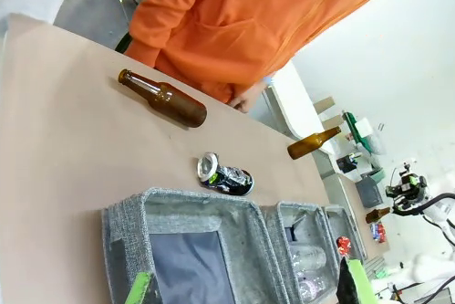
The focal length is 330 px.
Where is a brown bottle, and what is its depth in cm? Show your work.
Pixel: (169, 100)
Opposite edges: (155, 108), (169, 84)
Span in pixels = √((169 - 155)² + (108 - 84)²) = 28 px
Actual span ≈ 5.1 cm
Depth = focal length · actual span / span in pixels = 330 · 5.1 / 28 = 60.1 cm
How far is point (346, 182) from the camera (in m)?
2.095
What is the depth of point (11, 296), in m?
0.294
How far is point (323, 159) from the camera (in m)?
2.083
